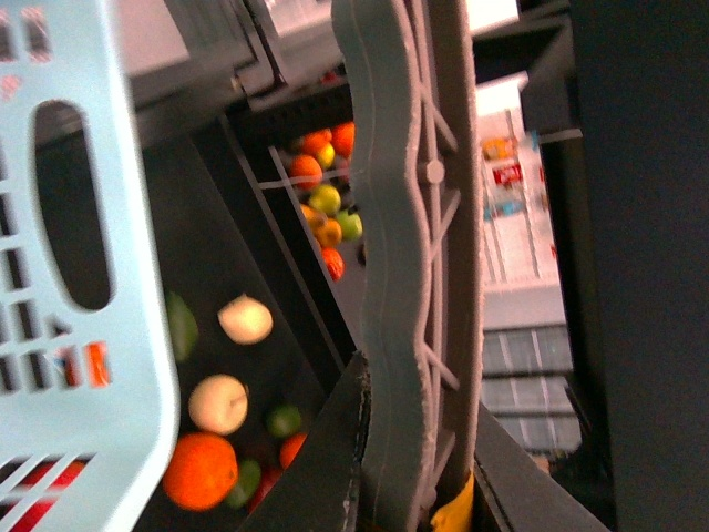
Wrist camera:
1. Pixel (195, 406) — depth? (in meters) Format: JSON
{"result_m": 0.647}
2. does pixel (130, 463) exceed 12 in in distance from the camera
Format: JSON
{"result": false}
